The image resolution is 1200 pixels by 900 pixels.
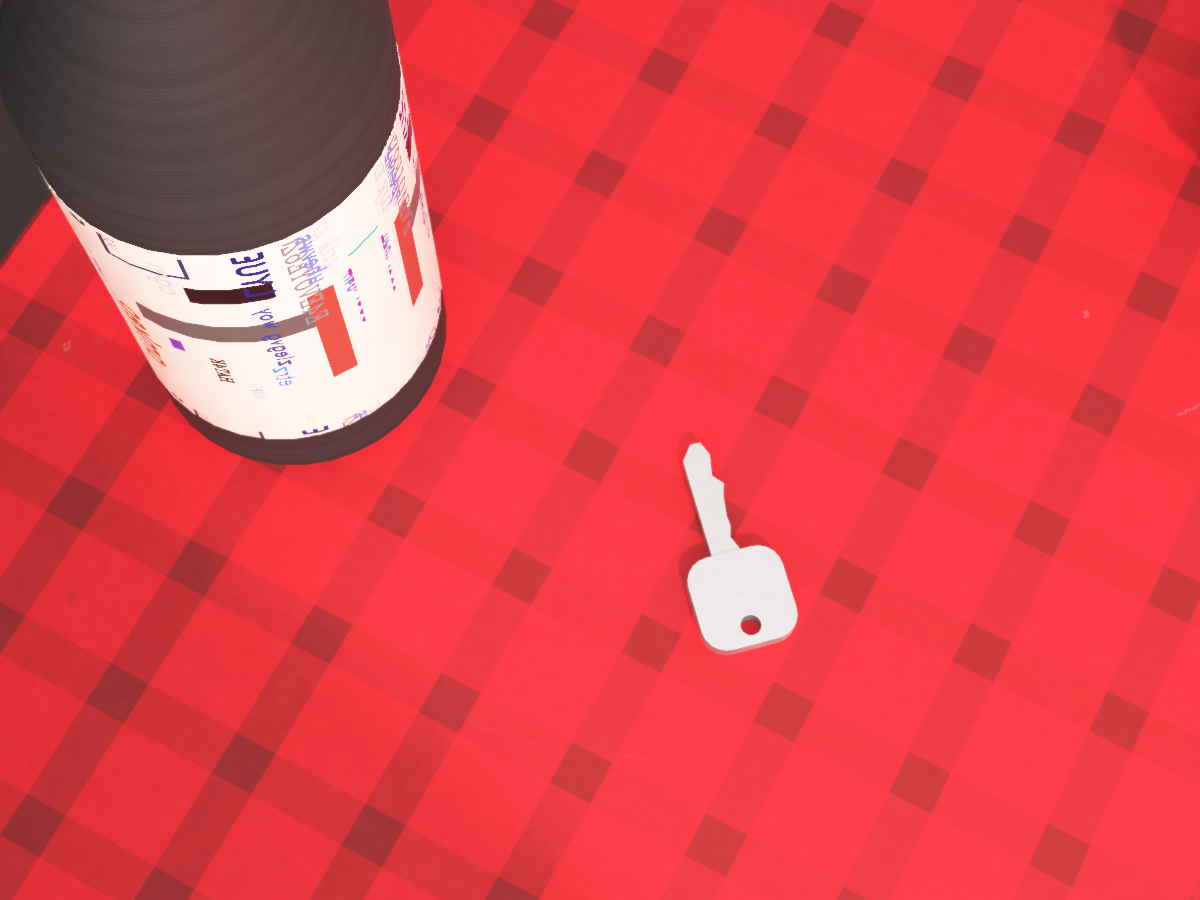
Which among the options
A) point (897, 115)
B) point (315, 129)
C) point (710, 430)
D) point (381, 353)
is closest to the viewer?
point (315, 129)

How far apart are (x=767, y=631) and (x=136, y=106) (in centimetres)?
16.0

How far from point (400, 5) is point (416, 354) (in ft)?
0.31

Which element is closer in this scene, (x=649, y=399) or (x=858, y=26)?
(x=649, y=399)

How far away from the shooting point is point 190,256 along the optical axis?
291 millimetres

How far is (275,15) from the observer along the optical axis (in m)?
0.27

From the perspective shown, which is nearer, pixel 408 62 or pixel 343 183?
pixel 343 183

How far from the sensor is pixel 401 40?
413mm

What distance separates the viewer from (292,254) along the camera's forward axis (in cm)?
29.7

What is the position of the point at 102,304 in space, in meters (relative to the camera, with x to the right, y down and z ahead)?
(-0.103, -0.030, 0.391)

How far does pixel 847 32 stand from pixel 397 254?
13.7 centimetres

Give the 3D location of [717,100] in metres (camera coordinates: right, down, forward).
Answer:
(0.025, -0.075, 0.408)

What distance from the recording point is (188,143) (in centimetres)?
26.9

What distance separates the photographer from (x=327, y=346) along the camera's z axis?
33.1 cm

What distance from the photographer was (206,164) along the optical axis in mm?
272

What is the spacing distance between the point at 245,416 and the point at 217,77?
10.3 cm

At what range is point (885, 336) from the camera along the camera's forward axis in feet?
1.27

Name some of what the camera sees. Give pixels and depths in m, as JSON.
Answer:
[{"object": "key", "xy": [733, 574], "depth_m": 0.367}]
